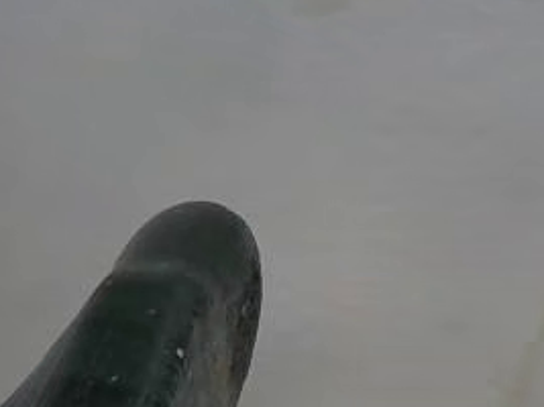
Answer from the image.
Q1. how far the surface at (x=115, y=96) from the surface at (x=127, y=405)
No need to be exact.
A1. 51 centimeters

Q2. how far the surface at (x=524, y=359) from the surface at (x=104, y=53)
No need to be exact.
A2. 41 centimeters

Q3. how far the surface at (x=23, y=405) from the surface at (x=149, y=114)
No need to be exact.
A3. 51 centimeters

